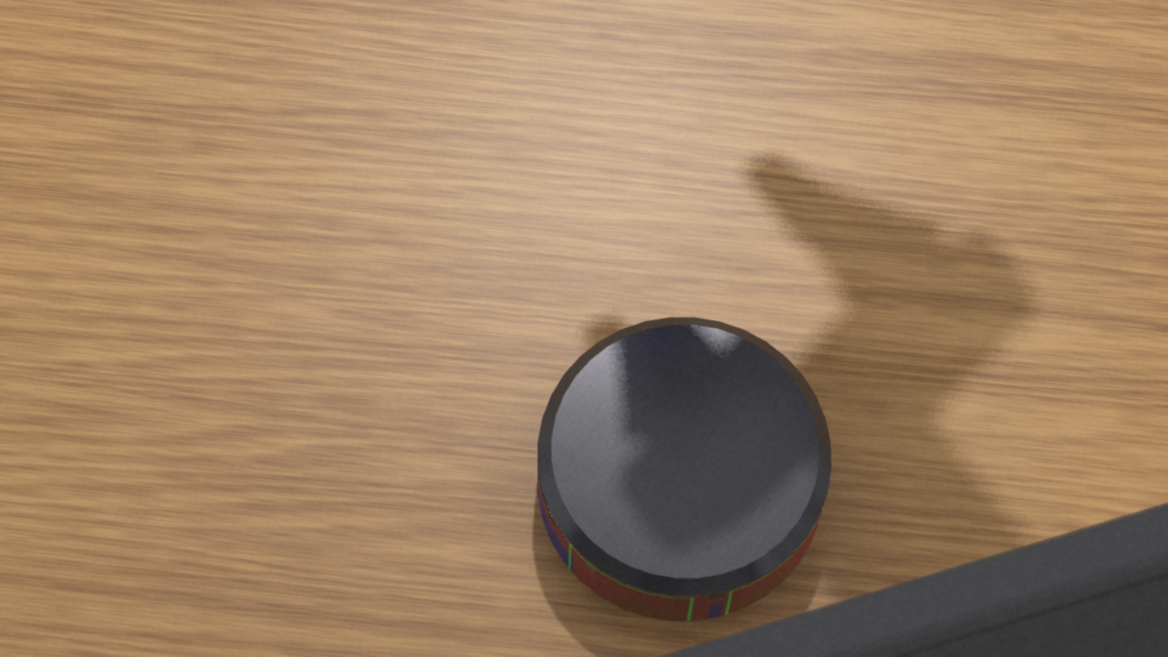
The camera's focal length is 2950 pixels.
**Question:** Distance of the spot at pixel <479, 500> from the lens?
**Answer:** Close to 34.5 inches.

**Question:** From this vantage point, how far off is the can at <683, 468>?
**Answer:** It's about 33.2 inches away.

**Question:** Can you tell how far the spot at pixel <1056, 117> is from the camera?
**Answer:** 36.4 inches or so.

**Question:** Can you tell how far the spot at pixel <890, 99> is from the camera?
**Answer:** Roughly 36.5 inches from the viewpoint.

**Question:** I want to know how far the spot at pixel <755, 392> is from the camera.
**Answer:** Its depth is about 33.6 inches.

